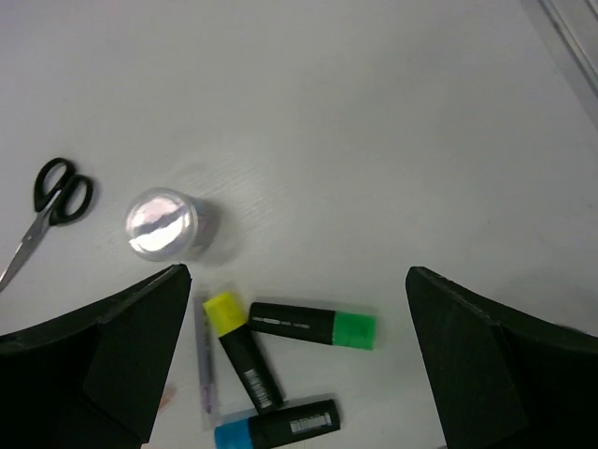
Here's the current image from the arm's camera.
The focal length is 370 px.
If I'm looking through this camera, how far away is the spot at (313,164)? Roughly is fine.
The spot at (313,164) sits 32 cm from the camera.

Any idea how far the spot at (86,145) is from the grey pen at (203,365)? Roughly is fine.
The estimated distance from the grey pen at (203,365) to the spot at (86,145) is 24 cm.

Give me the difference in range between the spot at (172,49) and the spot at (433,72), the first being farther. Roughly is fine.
Taking the spot at (433,72) as the reference, the spot at (172,49) is farther away by 5 cm.

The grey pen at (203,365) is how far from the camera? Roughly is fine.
From the lens, the grey pen at (203,365) is about 32 cm away.

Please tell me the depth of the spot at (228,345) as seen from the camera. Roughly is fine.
In this image, the depth of the spot at (228,345) is roughly 31 cm.

